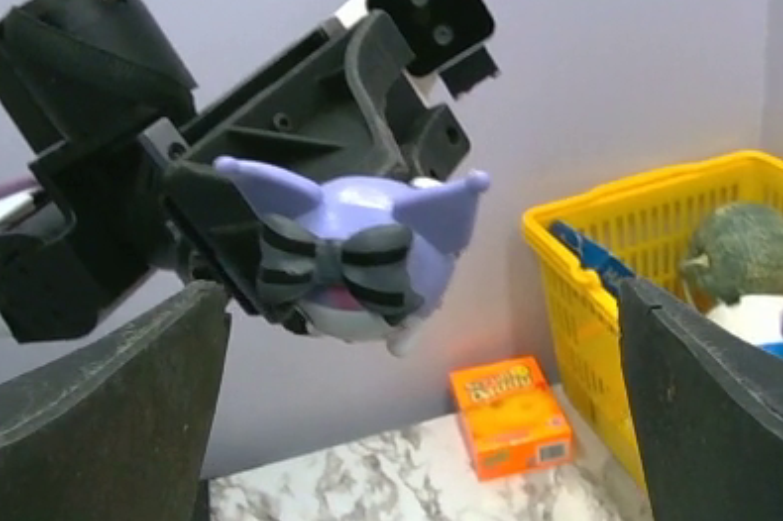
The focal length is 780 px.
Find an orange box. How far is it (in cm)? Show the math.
Location: (506, 415)
Endpoints: (463, 429), (560, 404)
Apparent size = sqrt((560 - 463)^2 + (429 - 404)^2) = 100 px
Actual size: about 11.1 cm
Depth = focal length * actual size / apparent size = 780 * 11.1 / 100 = 86.6 cm
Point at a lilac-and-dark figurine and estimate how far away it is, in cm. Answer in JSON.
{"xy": [347, 242], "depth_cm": 15.2}
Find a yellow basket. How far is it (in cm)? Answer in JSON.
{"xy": [587, 341], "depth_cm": 77.9}
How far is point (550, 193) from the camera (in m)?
0.876
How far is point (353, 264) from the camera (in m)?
0.151
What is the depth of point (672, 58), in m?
0.856
